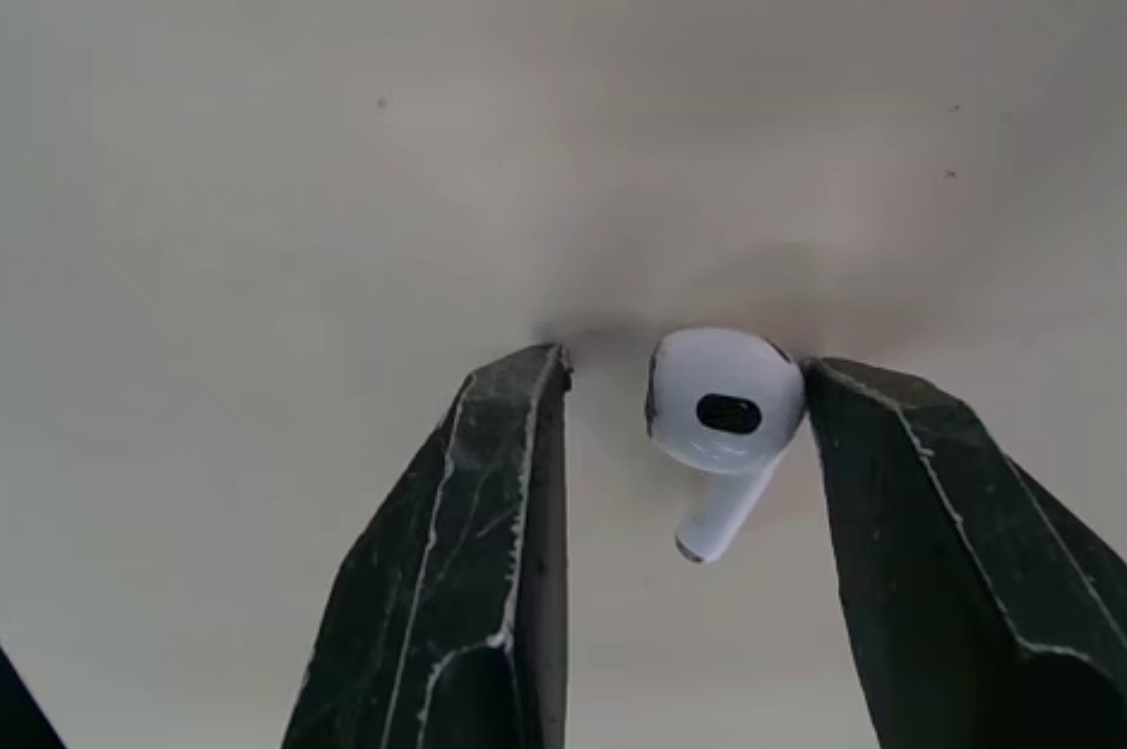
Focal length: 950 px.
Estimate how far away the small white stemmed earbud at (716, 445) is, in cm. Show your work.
Real size ≈ 1.3 cm
Opposite edges: (659, 445), (786, 445)
Apparent size = 786 - 659 = 127 px
Depth = focal length * real size / apparent size = 950 * 1.3 / 127 = 9.7 cm
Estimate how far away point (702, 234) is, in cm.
9.9
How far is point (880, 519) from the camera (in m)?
0.080
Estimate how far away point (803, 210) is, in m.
0.097
